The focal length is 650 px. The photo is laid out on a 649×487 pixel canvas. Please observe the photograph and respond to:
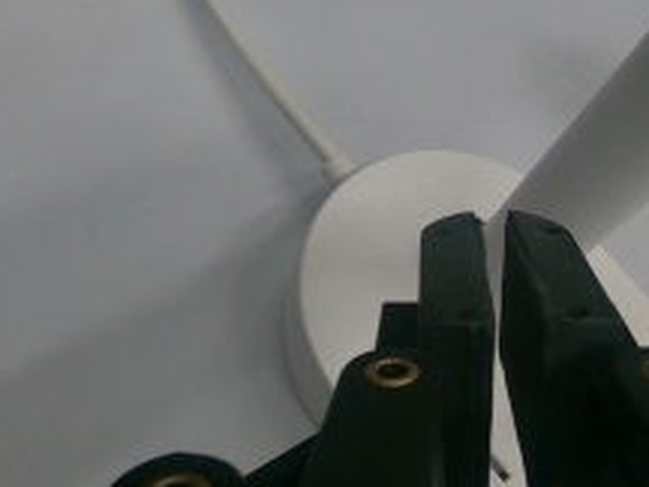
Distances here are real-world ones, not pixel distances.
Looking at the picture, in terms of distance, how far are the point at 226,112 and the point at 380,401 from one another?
17.9cm

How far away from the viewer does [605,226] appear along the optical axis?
0.109 metres

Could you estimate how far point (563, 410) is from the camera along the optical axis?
7.3 centimetres

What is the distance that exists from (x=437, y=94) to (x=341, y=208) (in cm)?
9.3

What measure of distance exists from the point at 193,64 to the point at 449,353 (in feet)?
0.616

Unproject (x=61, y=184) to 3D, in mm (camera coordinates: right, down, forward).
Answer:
(-76, -17, 207)

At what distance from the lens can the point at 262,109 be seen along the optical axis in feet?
0.763

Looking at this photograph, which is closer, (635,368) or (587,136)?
(635,368)

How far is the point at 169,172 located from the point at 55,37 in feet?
0.206

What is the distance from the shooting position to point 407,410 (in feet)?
0.206

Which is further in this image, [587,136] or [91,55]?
[91,55]

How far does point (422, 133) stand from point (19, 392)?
152mm

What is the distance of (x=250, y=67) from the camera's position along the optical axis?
9.08 inches

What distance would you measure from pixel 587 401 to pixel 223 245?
0.488ft

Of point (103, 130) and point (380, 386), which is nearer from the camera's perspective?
point (380, 386)

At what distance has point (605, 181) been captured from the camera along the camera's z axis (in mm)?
113

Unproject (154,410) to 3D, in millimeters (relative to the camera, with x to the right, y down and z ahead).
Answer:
(-44, 44, 183)

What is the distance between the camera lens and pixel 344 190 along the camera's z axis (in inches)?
7.44

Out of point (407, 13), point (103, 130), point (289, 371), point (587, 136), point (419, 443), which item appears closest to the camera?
point (419, 443)

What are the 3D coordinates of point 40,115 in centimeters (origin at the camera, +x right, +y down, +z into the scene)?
(-8.6, -4.0, 21.6)

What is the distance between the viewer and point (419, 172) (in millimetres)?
197

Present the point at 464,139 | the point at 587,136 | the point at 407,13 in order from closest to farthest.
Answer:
the point at 587,136, the point at 464,139, the point at 407,13

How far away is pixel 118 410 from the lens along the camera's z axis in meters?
0.181
